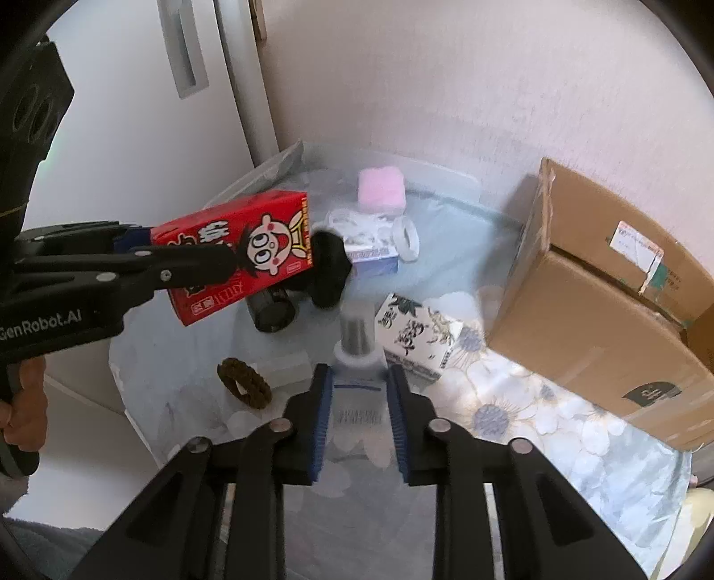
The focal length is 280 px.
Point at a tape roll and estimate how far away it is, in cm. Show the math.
Position in the image: (405, 234)
Opposite edges: (400, 216), (411, 261)
Size in pixels = sqrt((411 - 400)^2 + (261 - 216)^2) = 46 px
True size ≈ 4.2 cm
Depth = focal length * true size / size in pixels = 280 * 4.2 / 46 = 25.6 cm
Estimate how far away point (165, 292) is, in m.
0.255
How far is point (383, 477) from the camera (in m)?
0.149
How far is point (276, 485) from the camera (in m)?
0.061
